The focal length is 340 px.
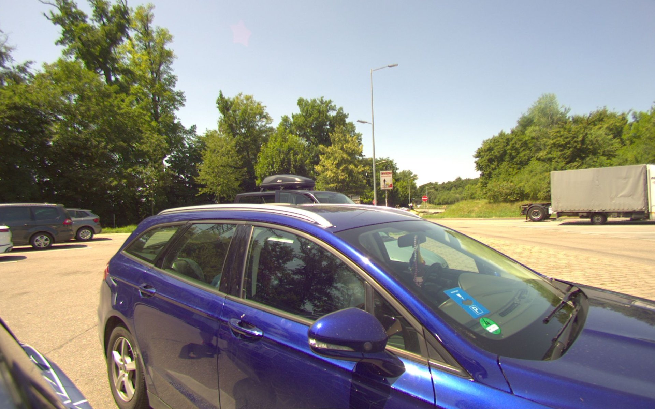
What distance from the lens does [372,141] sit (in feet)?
89.2

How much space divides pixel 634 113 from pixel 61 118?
55.0m

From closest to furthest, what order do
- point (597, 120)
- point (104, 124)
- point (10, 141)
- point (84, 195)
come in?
point (10, 141) → point (84, 195) → point (104, 124) → point (597, 120)

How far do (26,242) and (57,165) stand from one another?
14.1 meters

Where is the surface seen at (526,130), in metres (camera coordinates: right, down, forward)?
(28.89, -10.05, 48.20)

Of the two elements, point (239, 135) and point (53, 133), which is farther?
point (239, 135)

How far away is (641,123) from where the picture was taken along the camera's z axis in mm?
34960

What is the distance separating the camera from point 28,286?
22.0 feet

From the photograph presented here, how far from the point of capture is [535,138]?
4740cm

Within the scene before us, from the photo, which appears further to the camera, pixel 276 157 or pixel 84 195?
pixel 276 157

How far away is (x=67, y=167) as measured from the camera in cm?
2448

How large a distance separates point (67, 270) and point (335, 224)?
8.86 metres

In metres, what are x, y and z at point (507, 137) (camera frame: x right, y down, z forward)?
(27.08, -9.44, 49.90)

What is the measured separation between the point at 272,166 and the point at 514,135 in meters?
36.0

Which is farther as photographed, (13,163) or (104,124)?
(104,124)

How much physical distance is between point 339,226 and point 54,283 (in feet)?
23.7

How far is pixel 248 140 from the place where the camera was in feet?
153

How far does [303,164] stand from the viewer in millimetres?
35762

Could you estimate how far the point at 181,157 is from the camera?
124 feet

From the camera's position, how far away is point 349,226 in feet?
8.16

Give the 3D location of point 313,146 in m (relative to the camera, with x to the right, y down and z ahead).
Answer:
(-1.96, -12.21, 75.07)

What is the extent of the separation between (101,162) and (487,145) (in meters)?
45.7

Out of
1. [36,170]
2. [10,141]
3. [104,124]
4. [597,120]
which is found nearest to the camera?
[10,141]
